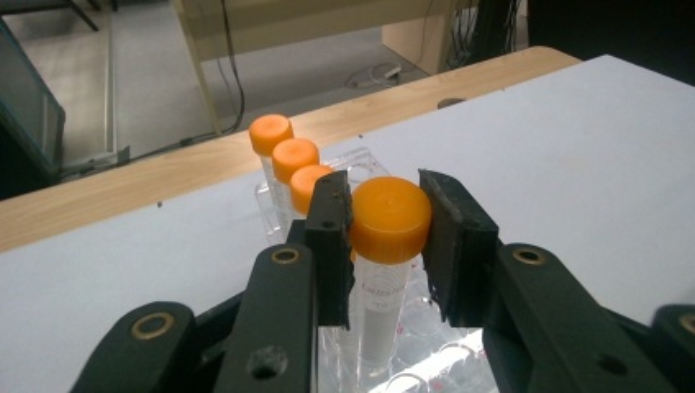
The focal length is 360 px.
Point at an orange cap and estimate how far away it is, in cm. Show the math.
Location: (271, 126)
Edges: (253, 145), (285, 118)
Apparent size = √((285 − 253)² + (145 − 118)²) = 42 px
Real size ≈ 2.1 cm
Distance = focal length × real size / apparent size = 360 × 2.1 / 42 = 18.0 cm
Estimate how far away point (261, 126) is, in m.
0.171
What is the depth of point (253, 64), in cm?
208.7
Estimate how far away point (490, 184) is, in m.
0.313
